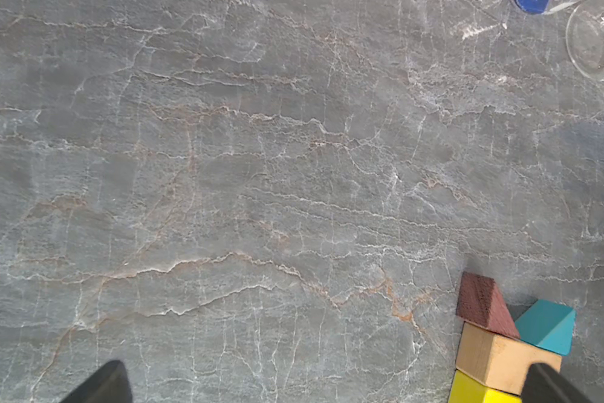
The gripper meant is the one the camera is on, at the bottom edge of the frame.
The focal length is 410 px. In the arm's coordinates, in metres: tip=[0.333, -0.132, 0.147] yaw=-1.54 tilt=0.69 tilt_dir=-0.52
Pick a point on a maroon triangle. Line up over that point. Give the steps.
Maroon triangle: at (482, 308)
Spot straight below the gripper: (221, 281)
Gap right in the image ≈ 0.156 m
Gap up in the image ≈ -0.023 m
Image right, in the arm's axes = (cos(yaw), sin(yaw)) = (cos(-1.54), sin(-1.54)) = (0.031, -1.000)
Image up, in the arm's axes = (-sin(yaw), cos(yaw)) = (1.000, 0.031)
Move = gap right × image right + gap up × image up = 0.156 × (0.031, -1.000) + (-0.023) × (1.000, 0.031) = (-0.018, -0.157) m
New position = tip + move = (0.333, -0.132) + (-0.018, -0.157) = (0.315, -0.289) m
Length of the move = √((-0.018)² + (-0.157)²) = 0.158 m
Lined up before the move (within 0.02 m)? 0.158 ≥ 0.02, so no
